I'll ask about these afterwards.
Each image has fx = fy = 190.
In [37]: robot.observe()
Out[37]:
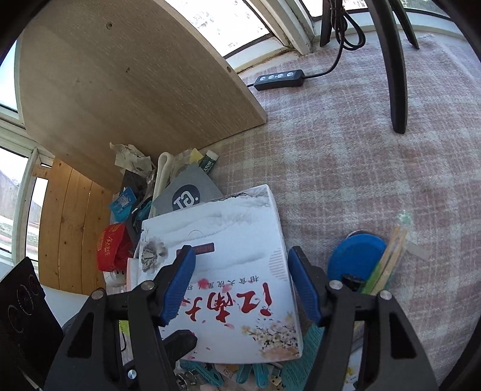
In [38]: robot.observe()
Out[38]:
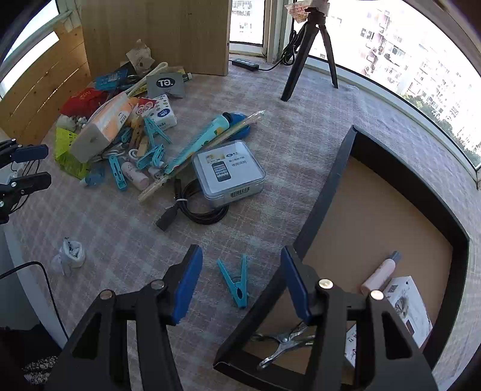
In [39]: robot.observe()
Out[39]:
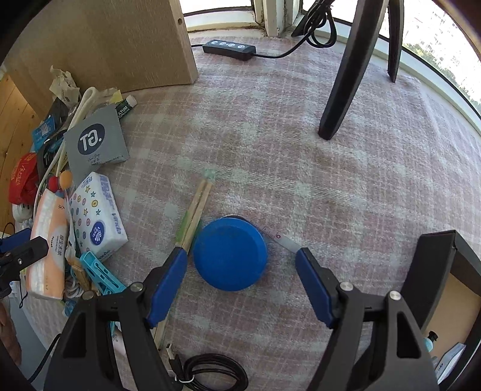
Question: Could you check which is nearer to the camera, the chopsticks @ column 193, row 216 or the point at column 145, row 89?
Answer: chopsticks @ column 193, row 216

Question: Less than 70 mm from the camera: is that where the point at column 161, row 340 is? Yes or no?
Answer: no

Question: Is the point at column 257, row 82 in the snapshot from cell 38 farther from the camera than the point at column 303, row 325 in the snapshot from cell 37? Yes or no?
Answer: yes

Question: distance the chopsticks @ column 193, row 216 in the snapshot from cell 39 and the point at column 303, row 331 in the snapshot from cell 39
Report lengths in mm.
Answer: 123

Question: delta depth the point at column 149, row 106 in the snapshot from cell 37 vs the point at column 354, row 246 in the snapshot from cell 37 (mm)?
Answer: 80

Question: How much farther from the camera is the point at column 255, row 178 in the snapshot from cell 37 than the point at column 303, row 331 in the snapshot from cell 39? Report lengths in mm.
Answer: 77

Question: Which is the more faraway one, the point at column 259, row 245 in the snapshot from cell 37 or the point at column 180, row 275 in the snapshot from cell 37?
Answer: point at column 259, row 245 in the snapshot from cell 37

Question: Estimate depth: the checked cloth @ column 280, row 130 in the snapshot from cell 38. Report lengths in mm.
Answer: 260

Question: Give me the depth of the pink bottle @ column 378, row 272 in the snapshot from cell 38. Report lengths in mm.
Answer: 161

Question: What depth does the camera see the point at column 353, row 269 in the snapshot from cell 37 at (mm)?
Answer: 101

